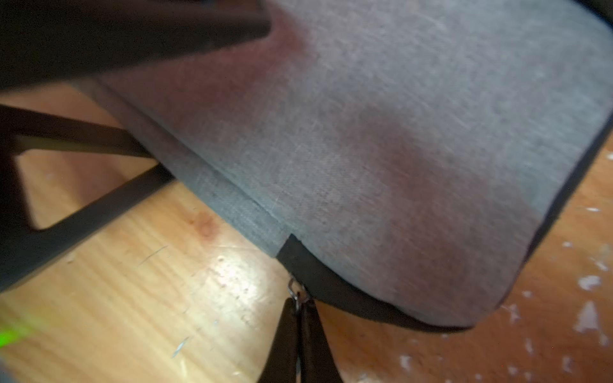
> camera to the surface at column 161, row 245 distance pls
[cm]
11.6 centimetres
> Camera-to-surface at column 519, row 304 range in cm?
9.9 centimetres
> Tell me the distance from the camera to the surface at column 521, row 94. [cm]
8.6 centimetres
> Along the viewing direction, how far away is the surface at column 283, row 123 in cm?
9.1 centimetres
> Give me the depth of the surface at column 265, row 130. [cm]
9.2 centimetres
